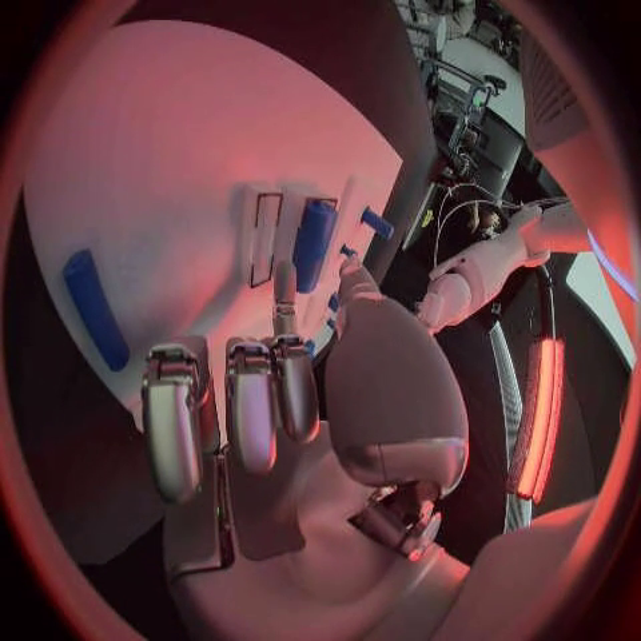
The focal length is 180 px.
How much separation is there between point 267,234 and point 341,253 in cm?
13.9

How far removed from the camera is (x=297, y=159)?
4.17 inches

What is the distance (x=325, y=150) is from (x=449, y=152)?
0.602 metres

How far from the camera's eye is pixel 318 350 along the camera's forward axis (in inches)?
18.00

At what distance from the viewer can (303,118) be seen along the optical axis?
0.089 metres

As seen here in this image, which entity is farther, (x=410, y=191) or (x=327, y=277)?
(x=410, y=191)

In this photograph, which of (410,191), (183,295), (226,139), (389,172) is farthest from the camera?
(410,191)

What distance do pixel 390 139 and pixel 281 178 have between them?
184 millimetres

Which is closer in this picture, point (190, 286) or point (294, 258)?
point (190, 286)

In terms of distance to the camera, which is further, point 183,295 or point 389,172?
point 389,172

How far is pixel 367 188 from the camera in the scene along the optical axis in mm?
202

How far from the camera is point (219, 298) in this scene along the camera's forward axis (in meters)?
0.119

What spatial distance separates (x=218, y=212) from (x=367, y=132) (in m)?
0.161

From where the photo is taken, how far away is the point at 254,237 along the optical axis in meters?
0.104

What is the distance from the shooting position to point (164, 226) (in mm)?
65

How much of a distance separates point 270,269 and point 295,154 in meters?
0.069

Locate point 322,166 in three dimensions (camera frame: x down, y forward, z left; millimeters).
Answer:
(-100, 127, -5)

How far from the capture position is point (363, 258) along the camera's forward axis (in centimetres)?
35.8

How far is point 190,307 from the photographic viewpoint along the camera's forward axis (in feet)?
0.333

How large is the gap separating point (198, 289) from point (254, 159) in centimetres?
7.2

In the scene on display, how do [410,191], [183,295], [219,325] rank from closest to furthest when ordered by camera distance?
[183,295] < [219,325] < [410,191]

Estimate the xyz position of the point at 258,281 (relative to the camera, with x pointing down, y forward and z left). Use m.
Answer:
(-0.023, 0.130, 0.044)

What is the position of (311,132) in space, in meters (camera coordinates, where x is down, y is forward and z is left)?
(-0.105, 0.101, 0.003)
